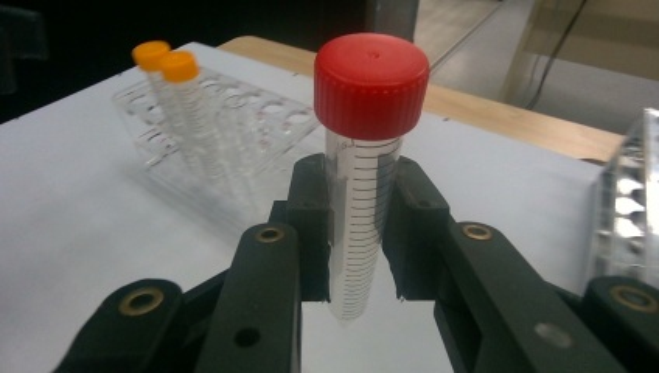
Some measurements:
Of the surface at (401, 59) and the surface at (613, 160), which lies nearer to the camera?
surface at (401, 59)
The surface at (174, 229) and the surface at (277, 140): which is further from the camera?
surface at (174, 229)
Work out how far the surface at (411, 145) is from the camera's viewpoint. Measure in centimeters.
32.7
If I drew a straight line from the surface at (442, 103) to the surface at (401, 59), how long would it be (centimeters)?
39.5
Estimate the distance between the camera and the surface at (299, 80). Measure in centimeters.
42.5
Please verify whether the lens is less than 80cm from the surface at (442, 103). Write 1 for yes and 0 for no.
1
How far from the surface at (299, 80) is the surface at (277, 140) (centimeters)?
22.9
